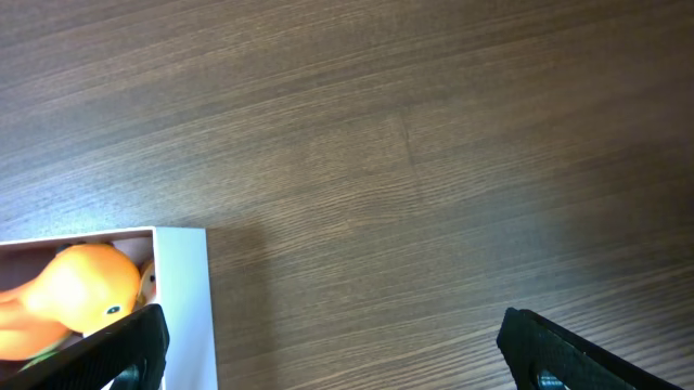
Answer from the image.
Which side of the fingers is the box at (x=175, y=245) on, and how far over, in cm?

13 centimeters left, more or less.

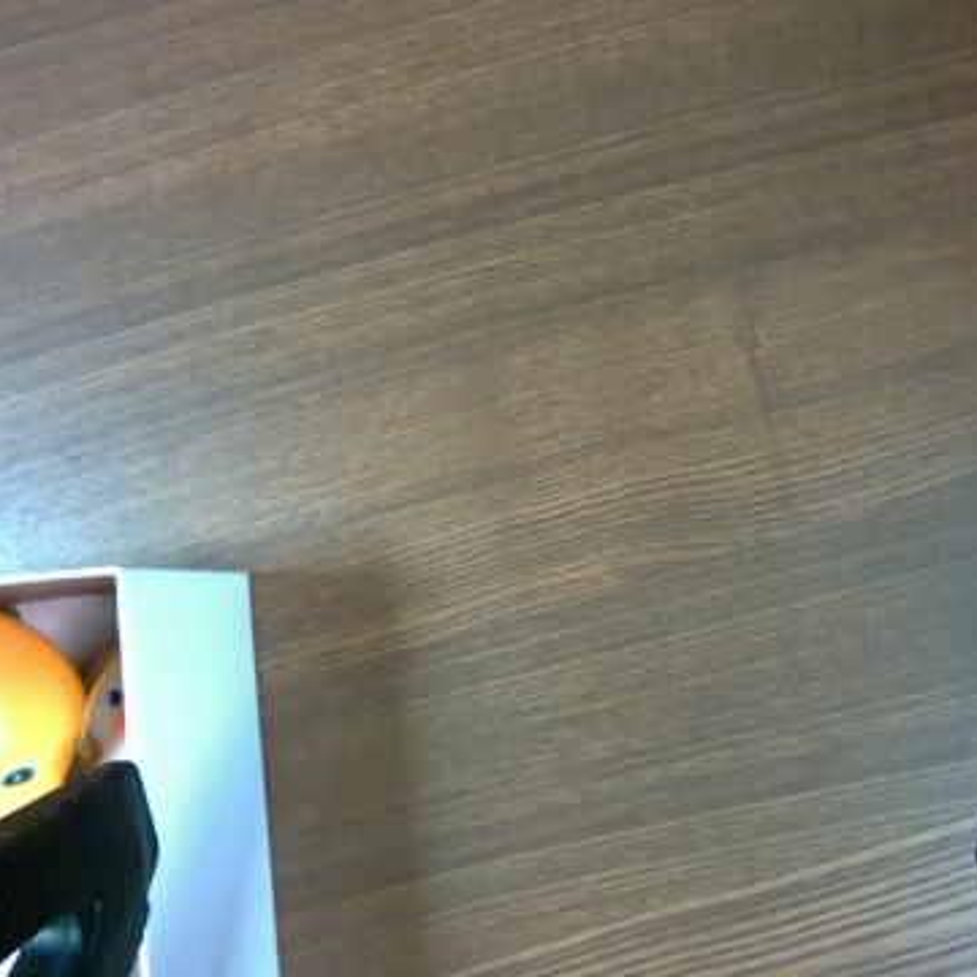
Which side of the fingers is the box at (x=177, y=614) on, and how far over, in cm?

13 centimeters left, more or less.

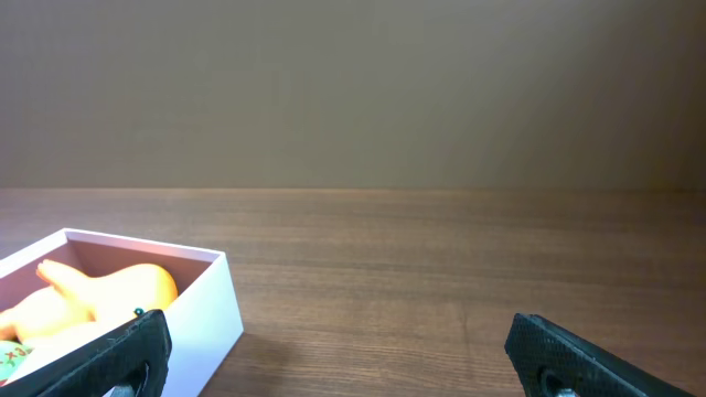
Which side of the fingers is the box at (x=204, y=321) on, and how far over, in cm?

12 centimeters left, more or less.

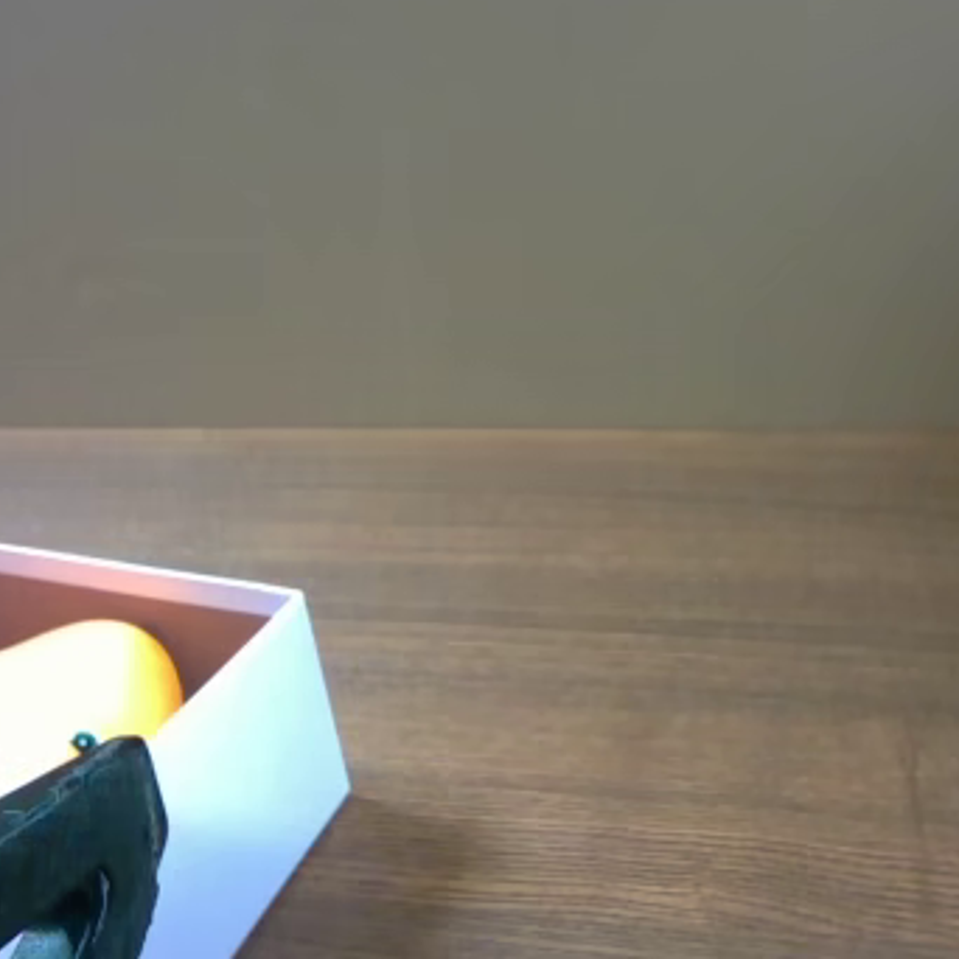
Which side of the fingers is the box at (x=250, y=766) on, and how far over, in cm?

12 centimeters left, more or less.

